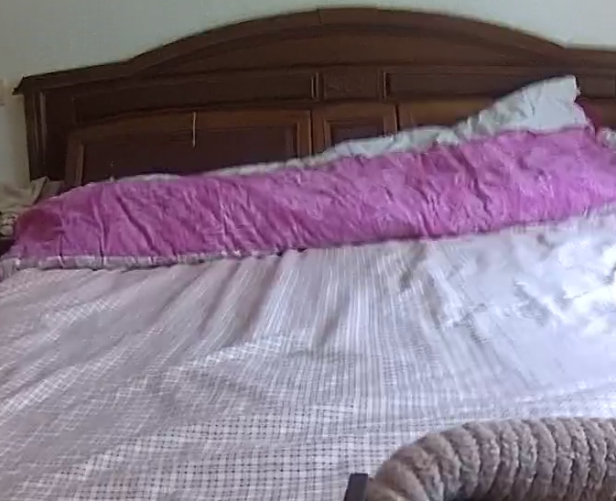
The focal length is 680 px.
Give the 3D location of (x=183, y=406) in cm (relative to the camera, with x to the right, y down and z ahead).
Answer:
(-12.7, 15.3, 65.9)

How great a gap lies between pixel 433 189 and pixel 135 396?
1.075 meters

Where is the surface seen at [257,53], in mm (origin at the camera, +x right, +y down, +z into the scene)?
(-167, -620, 2076)

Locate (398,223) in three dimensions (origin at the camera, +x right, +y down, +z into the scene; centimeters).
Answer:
(20.5, -6.4, 153.2)

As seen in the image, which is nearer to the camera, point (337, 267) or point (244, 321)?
point (244, 321)

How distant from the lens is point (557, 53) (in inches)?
81.27

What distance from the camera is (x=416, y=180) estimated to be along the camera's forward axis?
5.348 feet

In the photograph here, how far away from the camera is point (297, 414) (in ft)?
2.001

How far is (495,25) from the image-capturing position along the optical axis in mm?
2059

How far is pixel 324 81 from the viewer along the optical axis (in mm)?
2091

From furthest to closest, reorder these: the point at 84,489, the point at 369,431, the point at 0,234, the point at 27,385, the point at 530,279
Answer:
the point at 0,234
the point at 530,279
the point at 27,385
the point at 369,431
the point at 84,489

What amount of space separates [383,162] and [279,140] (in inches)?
17.24

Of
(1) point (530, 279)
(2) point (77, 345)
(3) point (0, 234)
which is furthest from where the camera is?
(3) point (0, 234)

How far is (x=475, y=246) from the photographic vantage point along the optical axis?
1.387m

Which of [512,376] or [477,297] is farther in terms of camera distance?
[477,297]

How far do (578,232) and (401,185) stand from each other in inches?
17.03

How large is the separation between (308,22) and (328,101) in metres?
0.263

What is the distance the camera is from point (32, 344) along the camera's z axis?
92.9 cm

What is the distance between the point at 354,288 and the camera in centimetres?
111.9

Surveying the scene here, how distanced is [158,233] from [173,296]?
0.355 metres

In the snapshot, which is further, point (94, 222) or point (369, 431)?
point (94, 222)

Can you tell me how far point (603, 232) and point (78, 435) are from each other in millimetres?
1242

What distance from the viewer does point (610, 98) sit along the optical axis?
2079 mm
